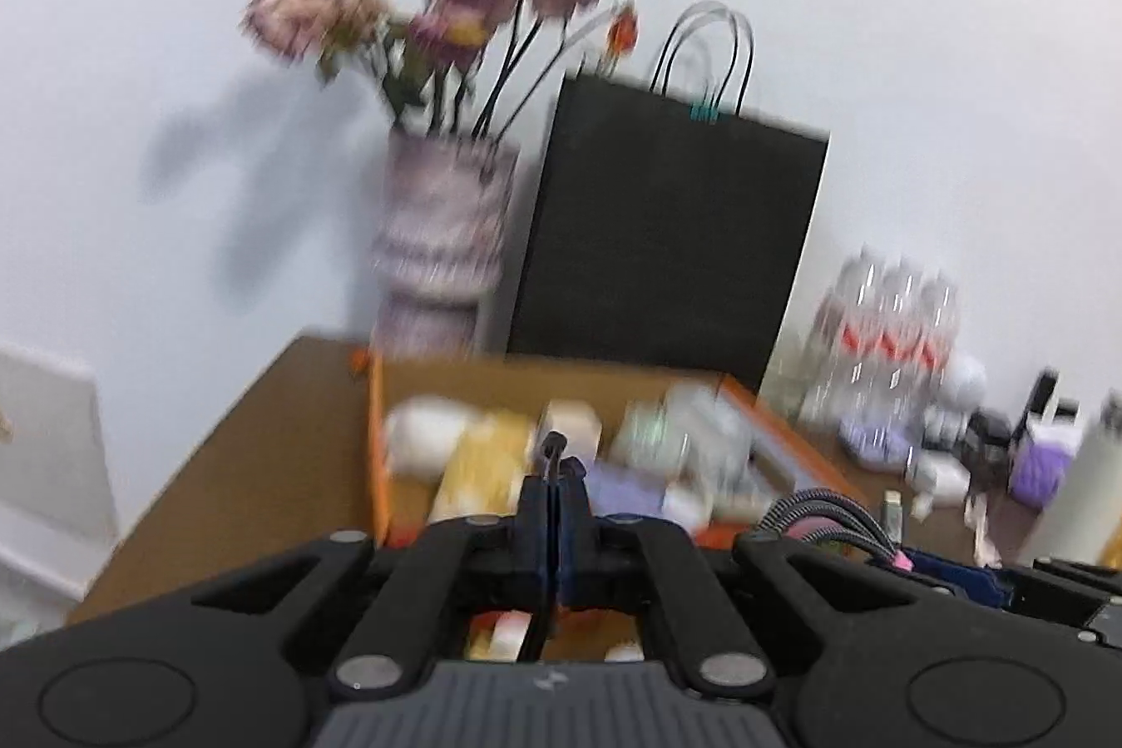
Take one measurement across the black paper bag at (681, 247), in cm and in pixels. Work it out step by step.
Actual size ≈ 25.7 cm
Edge pixels: (533, 209), (794, 277)
Size in the image = √((794 - 533)² + (277 - 209)²) = 270 px
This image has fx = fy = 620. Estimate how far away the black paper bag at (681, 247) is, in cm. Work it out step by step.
Distance = focal length × actual size / size in the image = 620 × 25.7 / 270 = 59.0 cm
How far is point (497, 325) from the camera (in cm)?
69.9
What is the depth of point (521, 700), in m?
0.055
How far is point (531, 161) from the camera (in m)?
0.641
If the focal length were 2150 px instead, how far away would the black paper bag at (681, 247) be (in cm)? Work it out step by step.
Distance = focal length × actual size / size in the image = 2150 × 25.7 / 270 = 204.6 cm
